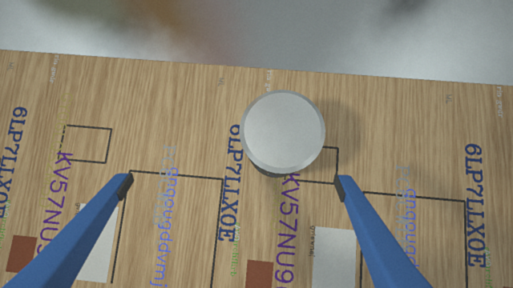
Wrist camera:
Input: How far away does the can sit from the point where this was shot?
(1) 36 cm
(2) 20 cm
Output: 2
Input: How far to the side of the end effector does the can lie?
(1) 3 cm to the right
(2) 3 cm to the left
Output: 1
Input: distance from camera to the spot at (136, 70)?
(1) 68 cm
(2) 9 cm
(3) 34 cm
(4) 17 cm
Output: 3
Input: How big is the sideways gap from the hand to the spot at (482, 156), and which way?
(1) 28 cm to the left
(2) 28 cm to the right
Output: 2
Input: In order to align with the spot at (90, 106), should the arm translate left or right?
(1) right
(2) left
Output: 2
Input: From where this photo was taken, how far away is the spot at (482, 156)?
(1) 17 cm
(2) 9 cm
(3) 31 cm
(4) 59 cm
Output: 3
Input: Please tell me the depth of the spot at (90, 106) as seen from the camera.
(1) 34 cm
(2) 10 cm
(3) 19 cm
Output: 1
